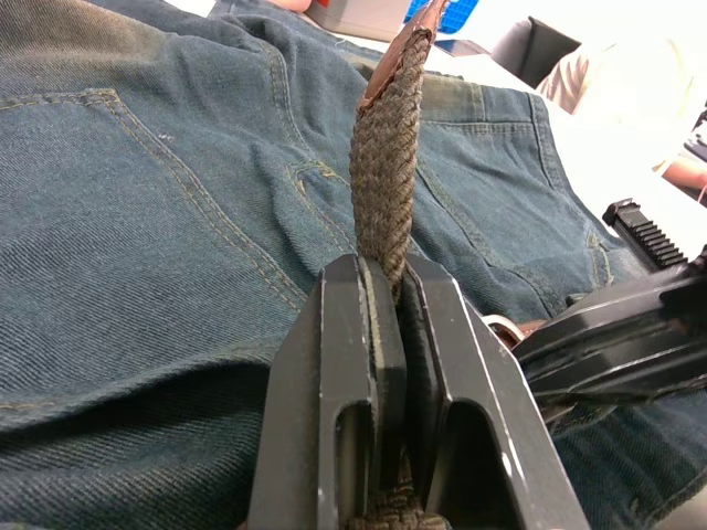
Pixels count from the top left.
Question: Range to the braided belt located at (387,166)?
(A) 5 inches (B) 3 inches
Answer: B

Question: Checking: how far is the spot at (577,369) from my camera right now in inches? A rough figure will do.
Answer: 5 inches

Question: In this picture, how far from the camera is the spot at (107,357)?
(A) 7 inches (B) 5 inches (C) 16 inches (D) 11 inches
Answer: B

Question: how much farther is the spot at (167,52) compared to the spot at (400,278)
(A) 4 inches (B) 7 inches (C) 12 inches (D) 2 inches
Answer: B

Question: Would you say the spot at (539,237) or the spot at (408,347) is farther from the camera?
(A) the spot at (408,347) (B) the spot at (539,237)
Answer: B

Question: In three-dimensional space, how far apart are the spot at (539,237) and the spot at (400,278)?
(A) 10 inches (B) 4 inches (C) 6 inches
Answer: A

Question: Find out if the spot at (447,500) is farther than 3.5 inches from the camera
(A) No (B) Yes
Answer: A

